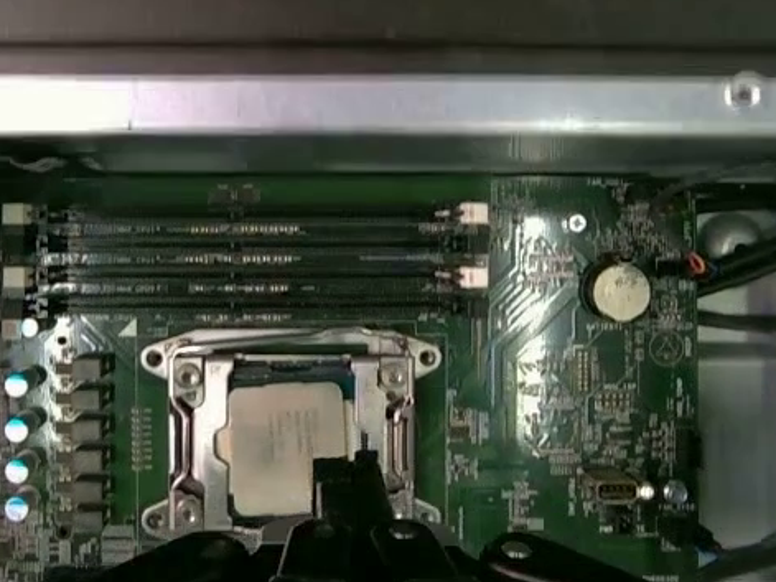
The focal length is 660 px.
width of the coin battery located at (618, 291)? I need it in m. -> 0.023 m
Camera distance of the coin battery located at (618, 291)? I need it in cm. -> It's roughly 22.2 cm from the lens.
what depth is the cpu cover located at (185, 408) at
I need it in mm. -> 220 mm, roughly.
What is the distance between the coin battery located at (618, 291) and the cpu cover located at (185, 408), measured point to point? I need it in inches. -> Estimated: 6.0 in.
